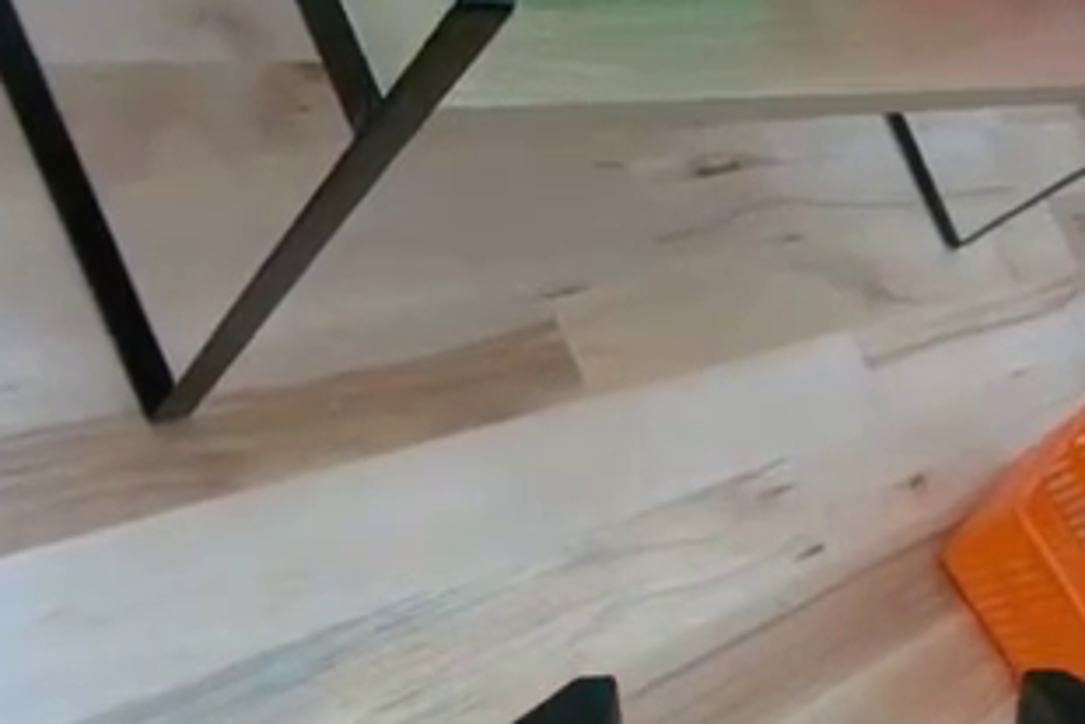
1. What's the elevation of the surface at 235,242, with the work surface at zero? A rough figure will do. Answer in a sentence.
It's 0 mm up.
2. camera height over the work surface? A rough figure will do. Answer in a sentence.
It's 307 mm up.
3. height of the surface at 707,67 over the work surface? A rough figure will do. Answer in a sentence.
It's 145 mm up.
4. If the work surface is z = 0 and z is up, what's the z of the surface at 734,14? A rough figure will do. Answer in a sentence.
Its height is 145 mm.
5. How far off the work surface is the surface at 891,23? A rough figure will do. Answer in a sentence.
Its height is 144 mm.
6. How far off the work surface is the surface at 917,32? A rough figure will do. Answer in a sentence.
It's 144 mm up.
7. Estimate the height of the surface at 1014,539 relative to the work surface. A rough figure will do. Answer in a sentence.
It's 36 mm up.
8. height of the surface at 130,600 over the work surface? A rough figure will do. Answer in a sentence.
It's 0 mm up.
